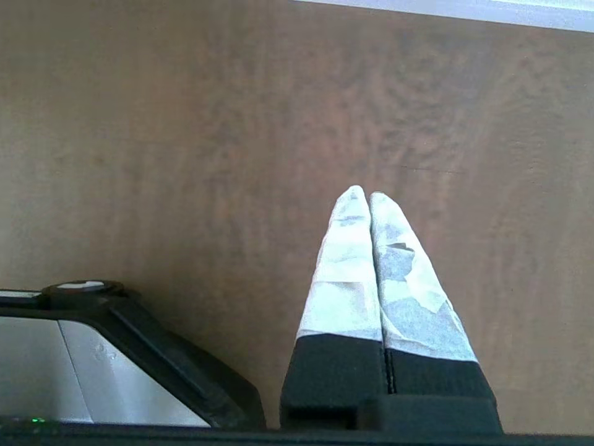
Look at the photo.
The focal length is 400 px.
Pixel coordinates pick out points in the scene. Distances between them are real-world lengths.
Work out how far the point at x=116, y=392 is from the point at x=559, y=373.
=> 0.605 m
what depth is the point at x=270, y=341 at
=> 0.603 m
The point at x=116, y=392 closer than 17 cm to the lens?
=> No
